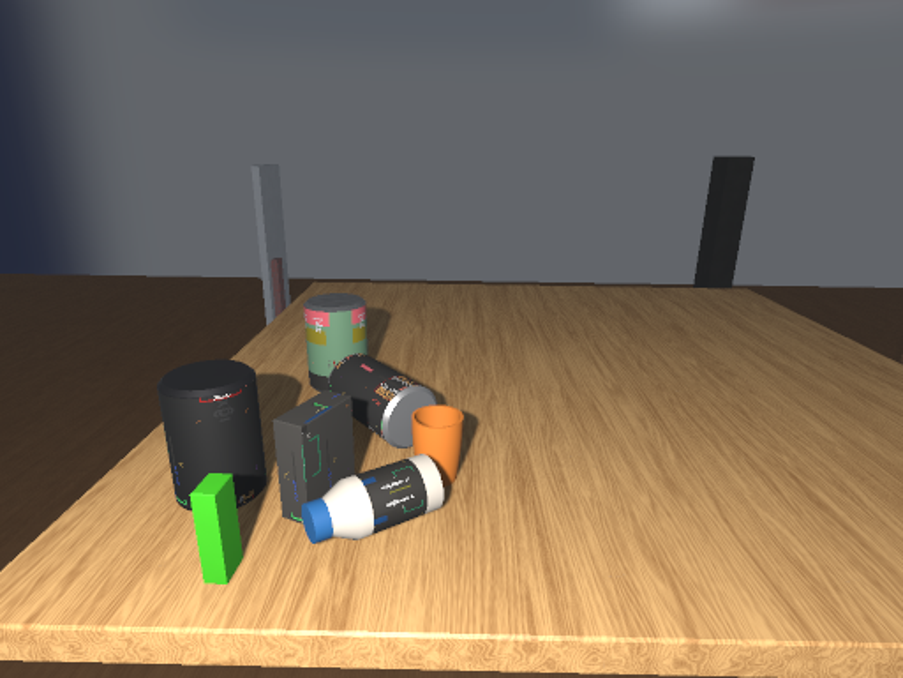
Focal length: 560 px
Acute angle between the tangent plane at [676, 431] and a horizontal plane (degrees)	0
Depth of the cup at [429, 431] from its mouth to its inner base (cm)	5.6
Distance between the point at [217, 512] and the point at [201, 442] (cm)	8.5
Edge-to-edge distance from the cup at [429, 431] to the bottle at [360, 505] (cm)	1.0
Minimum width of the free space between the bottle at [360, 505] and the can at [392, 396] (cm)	6.4
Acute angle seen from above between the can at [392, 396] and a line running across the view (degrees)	52
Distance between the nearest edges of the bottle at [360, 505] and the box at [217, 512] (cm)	4.5
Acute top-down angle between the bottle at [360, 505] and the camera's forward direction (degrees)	56
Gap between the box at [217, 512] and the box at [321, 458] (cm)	5.0
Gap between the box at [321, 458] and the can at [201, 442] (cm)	3.5
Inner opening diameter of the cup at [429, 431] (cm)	4.1
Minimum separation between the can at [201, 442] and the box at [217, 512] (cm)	5.3
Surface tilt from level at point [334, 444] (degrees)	90
